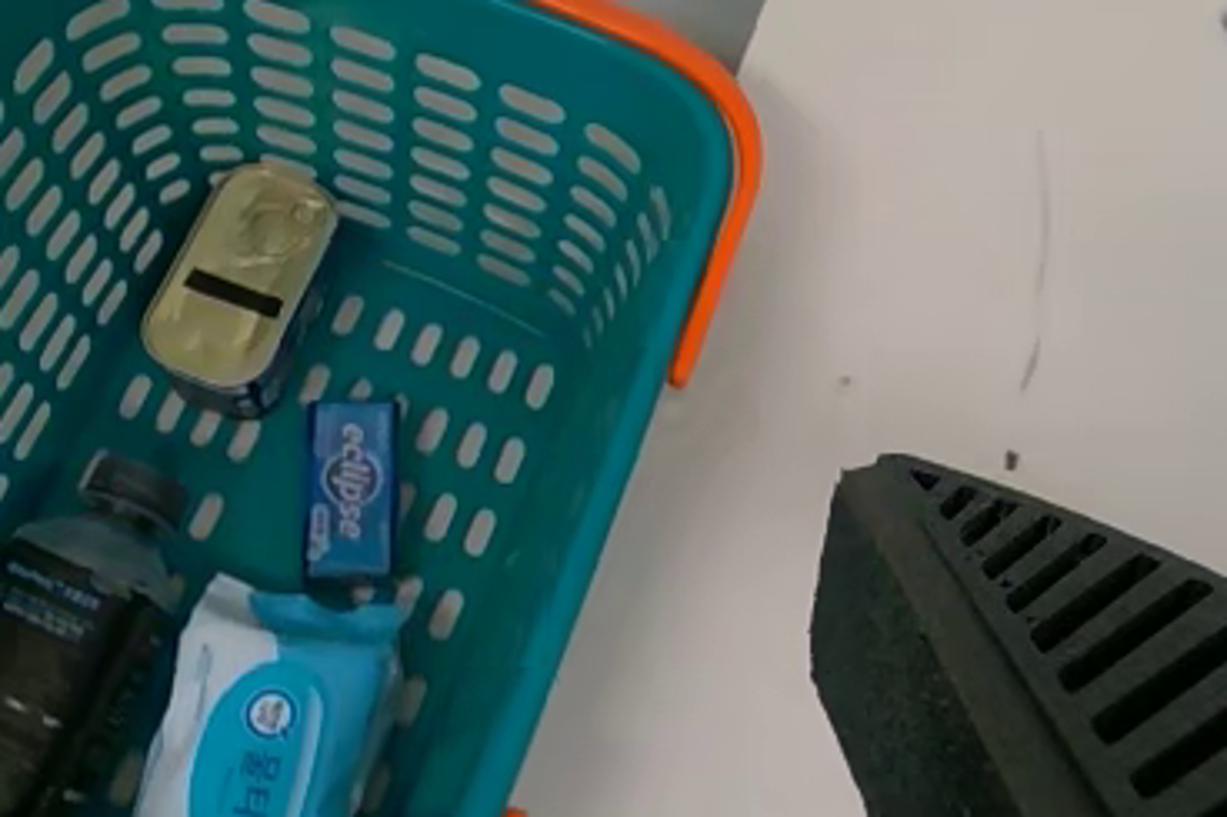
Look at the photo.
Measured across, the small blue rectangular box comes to 3.5 cm.
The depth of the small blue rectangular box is 53.2 cm.
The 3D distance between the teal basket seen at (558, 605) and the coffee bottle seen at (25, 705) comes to 22.1 cm.
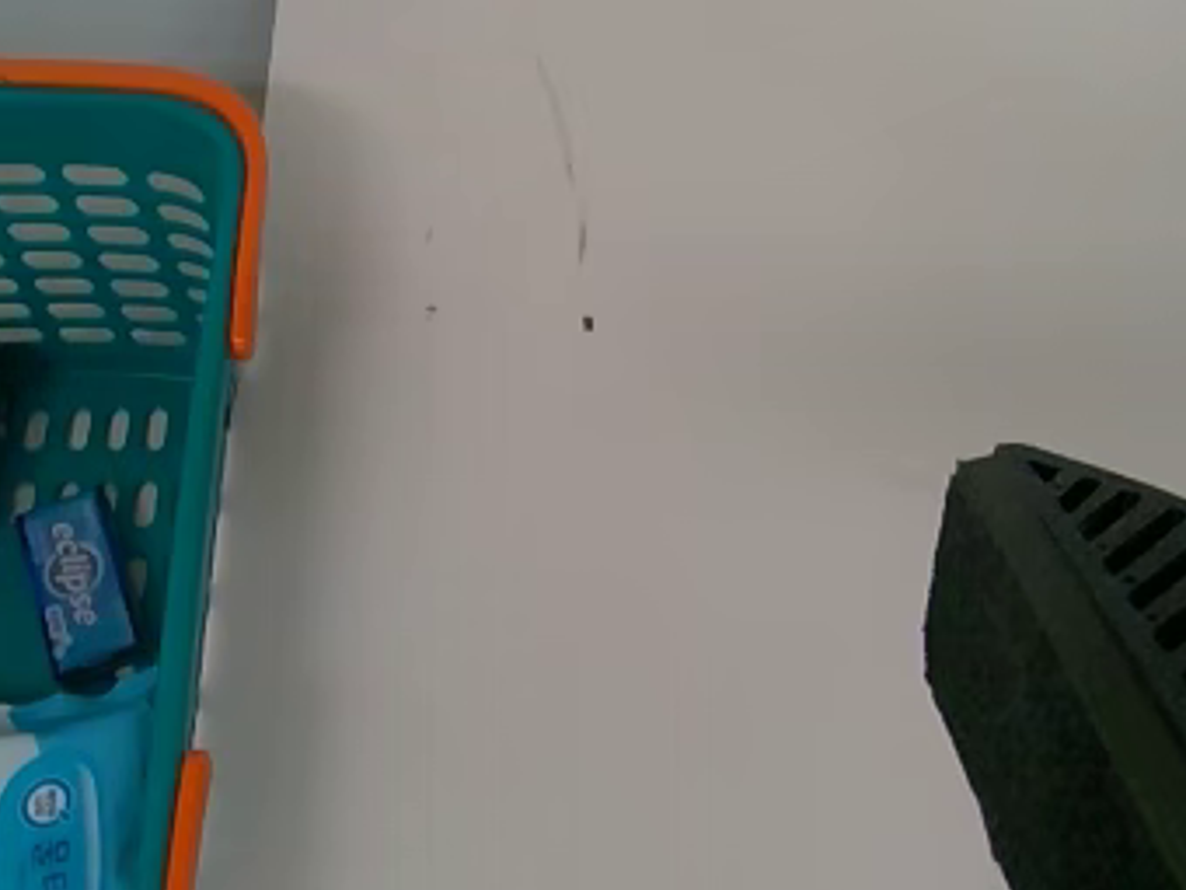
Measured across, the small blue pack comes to 3.6 cm.
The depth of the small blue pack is 57.0 cm.
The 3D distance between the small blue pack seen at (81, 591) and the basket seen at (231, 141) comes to 21.8 cm.
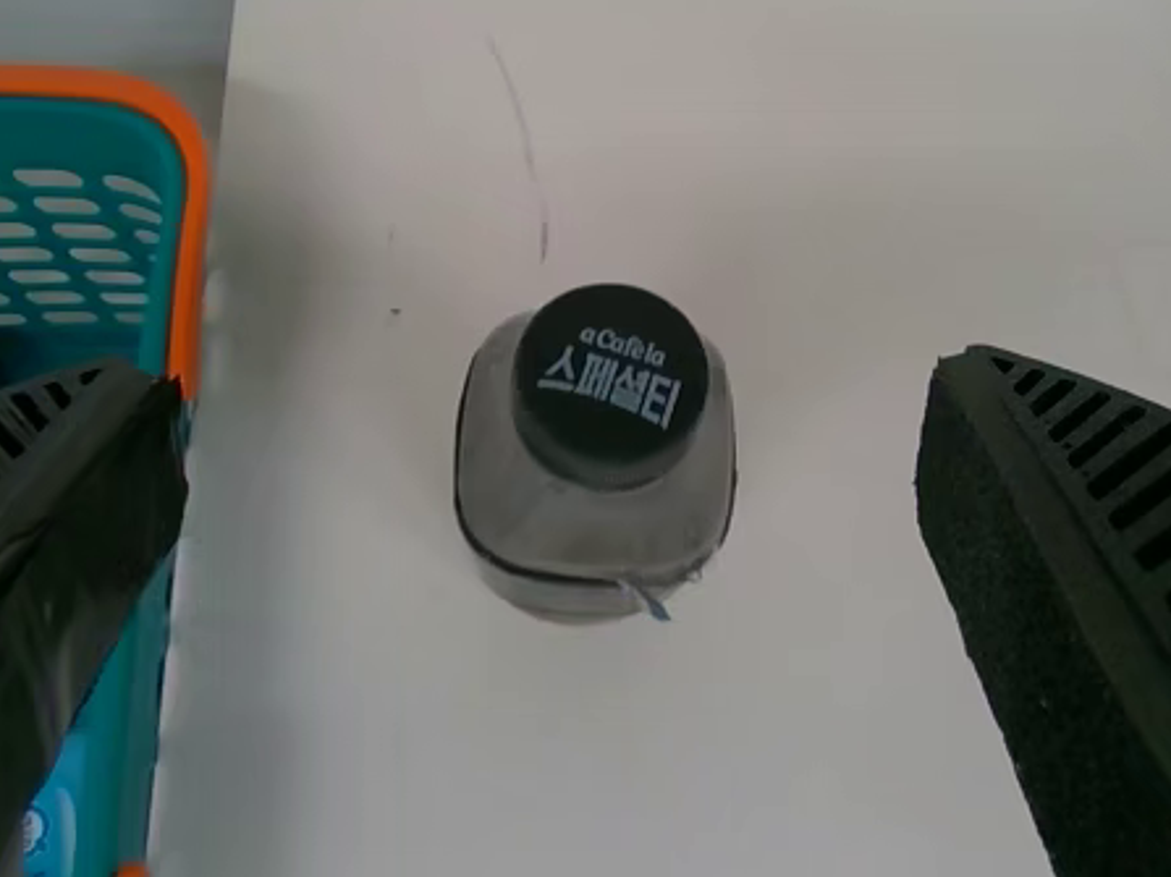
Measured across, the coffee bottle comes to 6.3 cm.
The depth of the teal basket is 32.0 cm.
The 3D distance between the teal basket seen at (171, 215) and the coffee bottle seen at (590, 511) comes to 18.7 cm.
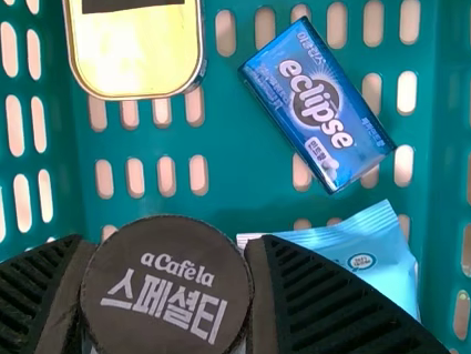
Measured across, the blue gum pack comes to 3.8 cm.
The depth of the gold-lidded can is 17.4 cm.
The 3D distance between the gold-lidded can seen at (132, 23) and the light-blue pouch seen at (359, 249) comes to 14.6 cm.
